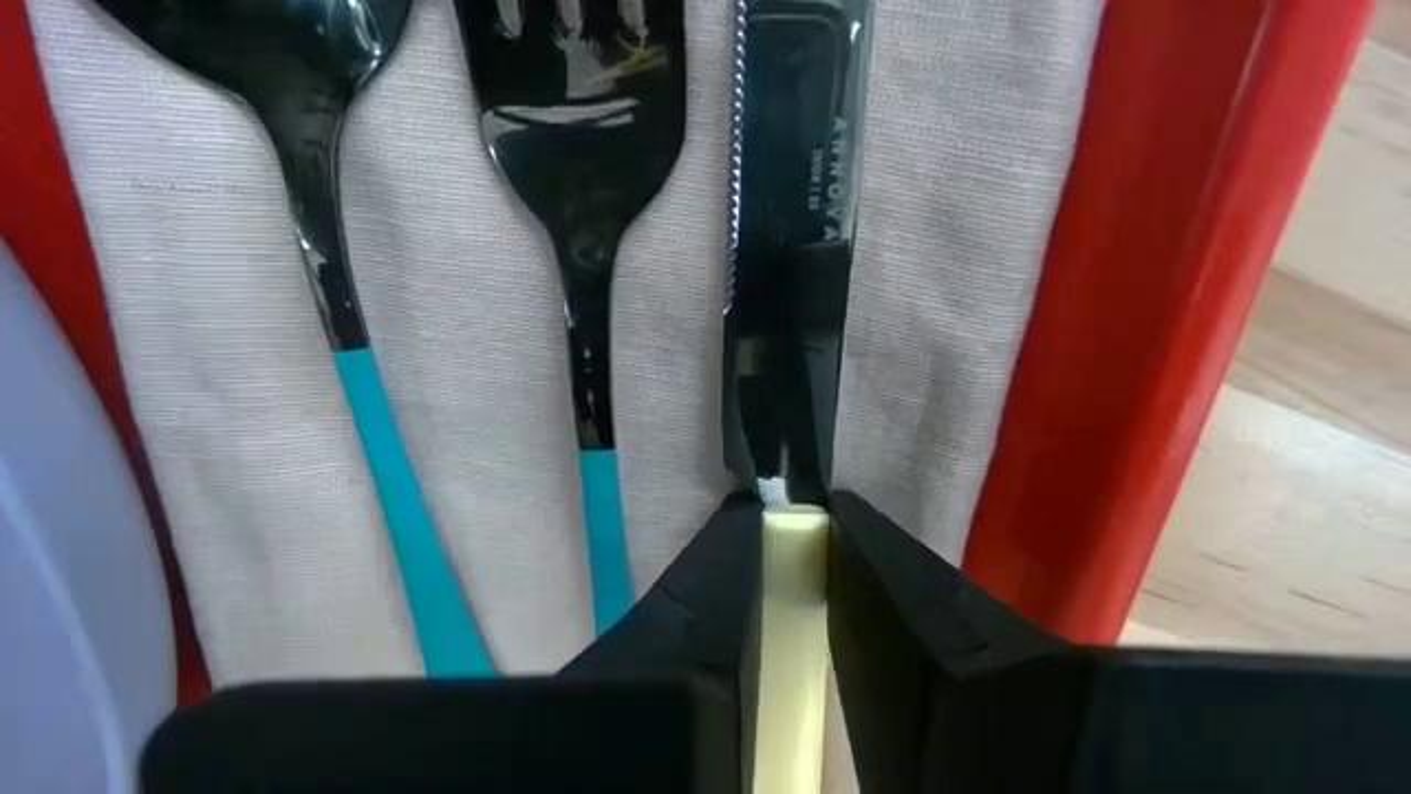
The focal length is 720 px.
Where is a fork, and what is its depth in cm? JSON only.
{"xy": [576, 62], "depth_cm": 8.4}
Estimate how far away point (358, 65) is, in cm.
8.6
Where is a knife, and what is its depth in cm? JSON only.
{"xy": [801, 36], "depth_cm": 8.1}
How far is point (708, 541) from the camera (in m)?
0.09
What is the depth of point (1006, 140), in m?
0.08
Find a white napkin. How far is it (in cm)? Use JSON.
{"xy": [982, 58], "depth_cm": 7.8}
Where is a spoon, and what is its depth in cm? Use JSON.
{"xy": [292, 54], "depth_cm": 8.4}
